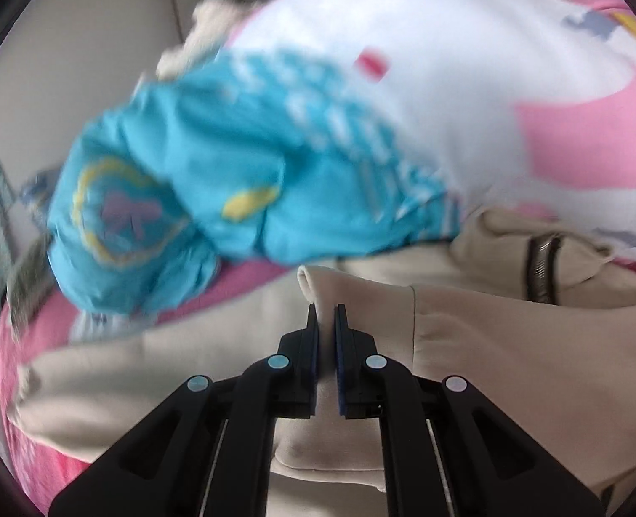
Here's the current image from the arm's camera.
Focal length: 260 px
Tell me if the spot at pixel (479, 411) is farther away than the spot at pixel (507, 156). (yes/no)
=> No.
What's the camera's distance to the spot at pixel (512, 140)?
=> Somewhere near 13.2 cm.
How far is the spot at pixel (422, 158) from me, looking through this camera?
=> It's roughly 19.6 cm from the lens.
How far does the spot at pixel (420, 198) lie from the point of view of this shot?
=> 20.6 cm from the camera.
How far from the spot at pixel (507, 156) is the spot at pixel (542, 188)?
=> 6.3 cm
